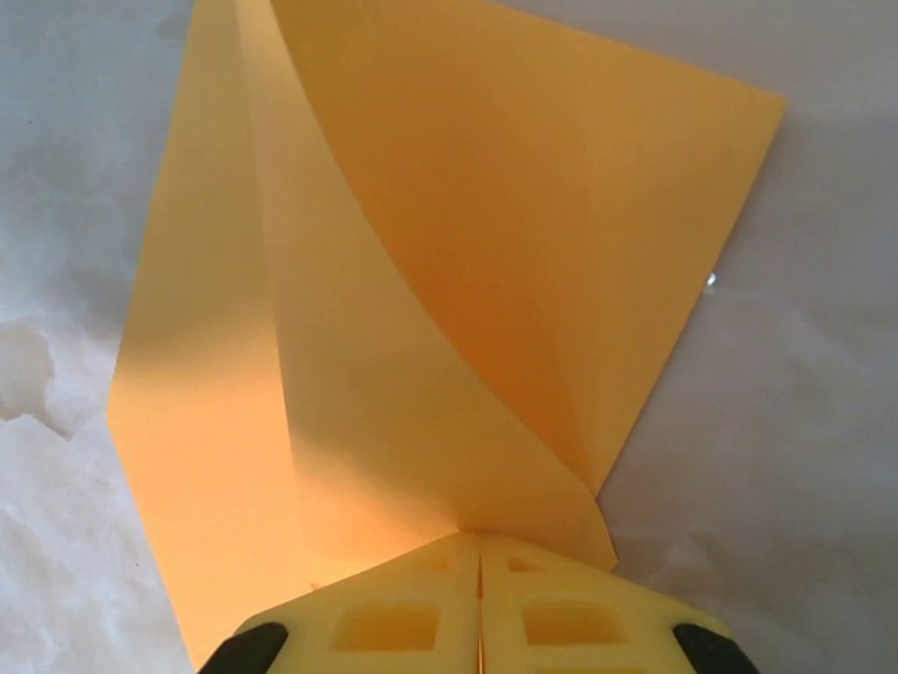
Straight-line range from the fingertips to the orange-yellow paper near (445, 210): 5.4 cm.
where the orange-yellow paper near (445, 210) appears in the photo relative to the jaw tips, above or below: Above.
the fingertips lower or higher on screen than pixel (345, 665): Higher.
